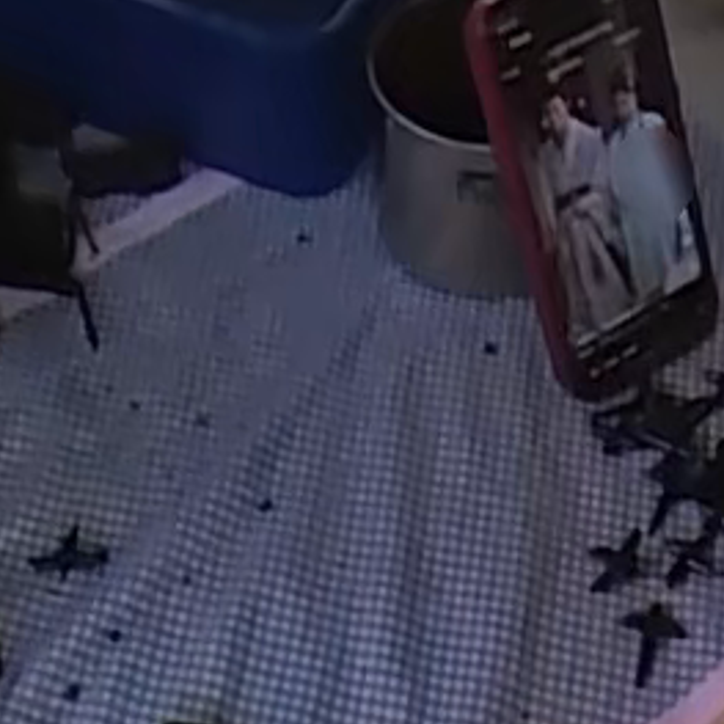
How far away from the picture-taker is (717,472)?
1.916 feet

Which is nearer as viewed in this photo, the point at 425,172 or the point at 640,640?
the point at 640,640

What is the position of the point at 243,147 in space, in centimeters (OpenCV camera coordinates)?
(-5.1, -9.3, 68.6)

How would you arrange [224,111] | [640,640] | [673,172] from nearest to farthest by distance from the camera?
[640,640], [673,172], [224,111]

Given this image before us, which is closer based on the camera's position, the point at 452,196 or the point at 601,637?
the point at 601,637

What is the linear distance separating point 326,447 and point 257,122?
0.150 meters

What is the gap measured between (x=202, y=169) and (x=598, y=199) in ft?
0.663

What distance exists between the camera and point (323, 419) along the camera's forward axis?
0.614m

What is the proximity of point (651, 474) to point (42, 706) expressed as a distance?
23.8 centimetres

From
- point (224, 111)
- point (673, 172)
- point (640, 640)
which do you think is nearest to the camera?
point (640, 640)

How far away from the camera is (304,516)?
588 millimetres

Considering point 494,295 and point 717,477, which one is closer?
point 717,477

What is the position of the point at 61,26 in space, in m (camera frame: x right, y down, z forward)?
(-0.124, -0.139, 0.664)

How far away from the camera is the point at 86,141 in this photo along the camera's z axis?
0.709m

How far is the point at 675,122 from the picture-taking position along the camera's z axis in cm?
59.6

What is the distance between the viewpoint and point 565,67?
563 mm

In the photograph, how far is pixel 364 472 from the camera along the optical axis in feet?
1.970

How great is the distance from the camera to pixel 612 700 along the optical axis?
53.2 cm

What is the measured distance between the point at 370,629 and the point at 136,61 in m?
0.262

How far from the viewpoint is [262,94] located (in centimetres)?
65.1

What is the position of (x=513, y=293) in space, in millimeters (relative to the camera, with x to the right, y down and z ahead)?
(63, -28, 645)

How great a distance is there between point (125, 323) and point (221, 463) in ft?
0.283

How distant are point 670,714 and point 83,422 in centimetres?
25.4
